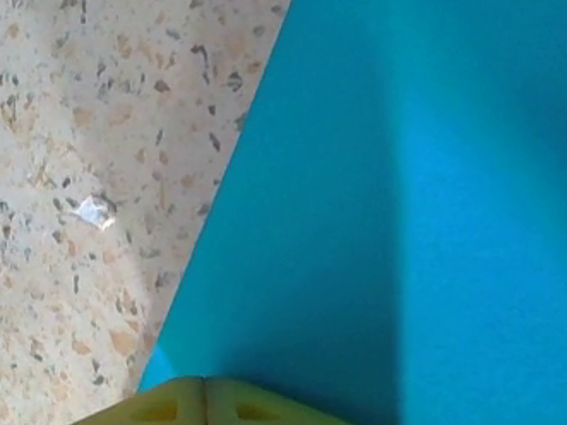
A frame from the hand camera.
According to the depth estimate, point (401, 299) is 8.2 centimetres from the camera.
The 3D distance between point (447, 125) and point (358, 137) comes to 1.1 centimetres.
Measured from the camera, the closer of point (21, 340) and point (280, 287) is point (280, 287).
